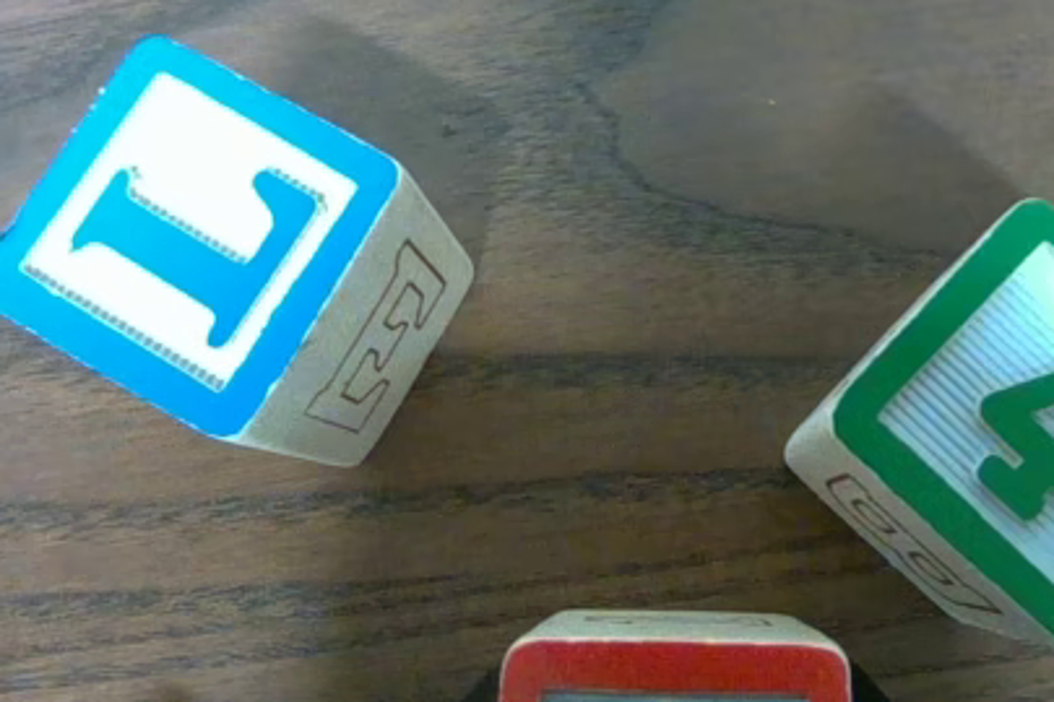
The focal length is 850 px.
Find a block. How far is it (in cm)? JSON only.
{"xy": [230, 261], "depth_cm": 7.6}
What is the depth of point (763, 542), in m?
0.102
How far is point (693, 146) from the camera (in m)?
0.110
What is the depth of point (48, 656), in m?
0.102
